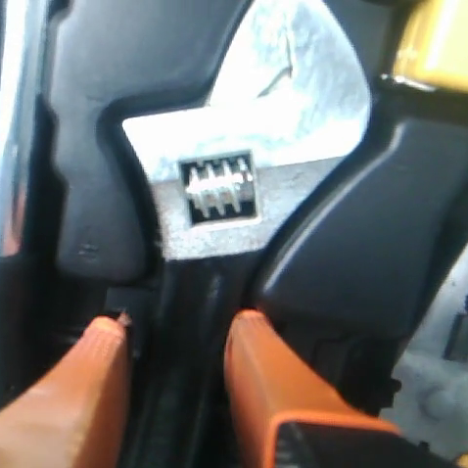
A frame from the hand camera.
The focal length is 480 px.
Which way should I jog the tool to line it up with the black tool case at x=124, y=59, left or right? left
